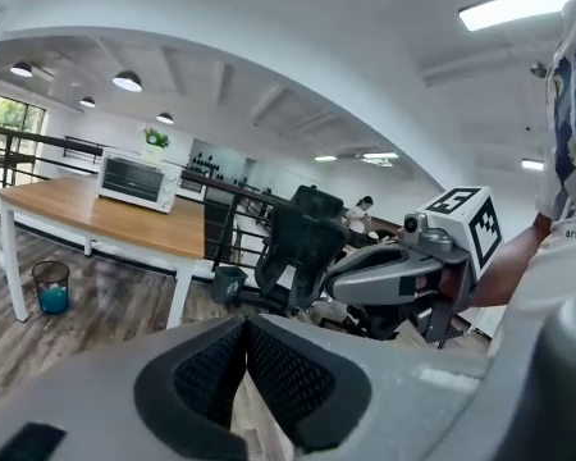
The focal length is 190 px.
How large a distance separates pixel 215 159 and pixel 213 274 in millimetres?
5894

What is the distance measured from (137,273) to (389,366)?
1.993 meters

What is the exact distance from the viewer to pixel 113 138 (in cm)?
410.2

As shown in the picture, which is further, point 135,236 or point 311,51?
point 311,51

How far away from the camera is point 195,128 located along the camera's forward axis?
513.8 cm

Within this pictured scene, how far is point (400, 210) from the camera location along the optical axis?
17.183ft

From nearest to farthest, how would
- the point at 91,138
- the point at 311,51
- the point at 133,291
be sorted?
1. the point at 133,291
2. the point at 311,51
3. the point at 91,138

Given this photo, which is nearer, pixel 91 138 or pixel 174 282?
pixel 174 282

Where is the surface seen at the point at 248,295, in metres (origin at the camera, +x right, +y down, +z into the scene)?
(-0.369, 0.647, 1.842)

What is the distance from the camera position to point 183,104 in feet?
14.762

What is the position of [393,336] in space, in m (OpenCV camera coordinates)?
(0.936, 0.908, 1.534)

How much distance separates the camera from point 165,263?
1.623 m

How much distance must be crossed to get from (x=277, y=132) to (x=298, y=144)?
0.965 metres

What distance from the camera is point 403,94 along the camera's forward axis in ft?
7.212

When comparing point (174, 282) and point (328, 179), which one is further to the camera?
point (328, 179)

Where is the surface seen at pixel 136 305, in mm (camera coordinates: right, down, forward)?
(-1101, 598, 1124)

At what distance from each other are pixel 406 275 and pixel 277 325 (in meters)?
0.130

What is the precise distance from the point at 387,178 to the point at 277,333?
649.8 cm

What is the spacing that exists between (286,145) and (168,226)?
20.981 feet

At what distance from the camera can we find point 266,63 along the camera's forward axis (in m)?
1.439

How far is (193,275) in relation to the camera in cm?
174.6

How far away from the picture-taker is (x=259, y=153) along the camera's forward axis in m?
6.196

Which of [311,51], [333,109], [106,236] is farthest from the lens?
[333,109]
